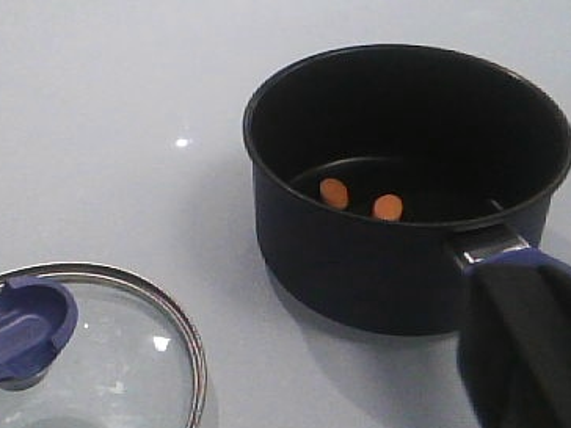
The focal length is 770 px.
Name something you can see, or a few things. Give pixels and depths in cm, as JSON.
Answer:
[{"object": "table", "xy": [40, 71], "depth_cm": 62.4}]

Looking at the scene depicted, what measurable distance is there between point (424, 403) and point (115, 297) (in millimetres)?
175

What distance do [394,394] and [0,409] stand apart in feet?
0.637

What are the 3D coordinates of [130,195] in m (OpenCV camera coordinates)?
(-0.103, -0.012, 0.510)

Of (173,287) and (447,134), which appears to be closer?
(173,287)

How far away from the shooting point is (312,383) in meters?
0.400

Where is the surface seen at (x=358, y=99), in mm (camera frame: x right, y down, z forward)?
(49, -76, 515)

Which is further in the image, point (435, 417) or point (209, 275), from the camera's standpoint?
point (209, 275)

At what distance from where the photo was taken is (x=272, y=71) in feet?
2.031

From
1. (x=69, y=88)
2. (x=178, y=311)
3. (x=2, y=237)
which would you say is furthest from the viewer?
(x=69, y=88)

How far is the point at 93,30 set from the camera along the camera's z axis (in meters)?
0.676

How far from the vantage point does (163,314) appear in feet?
1.417

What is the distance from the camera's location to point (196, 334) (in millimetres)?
417

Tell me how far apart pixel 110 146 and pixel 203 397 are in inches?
8.93

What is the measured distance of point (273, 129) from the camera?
0.476 metres

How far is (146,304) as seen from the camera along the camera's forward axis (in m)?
0.438

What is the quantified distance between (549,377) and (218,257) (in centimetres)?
37.7

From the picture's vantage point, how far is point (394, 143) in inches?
21.03
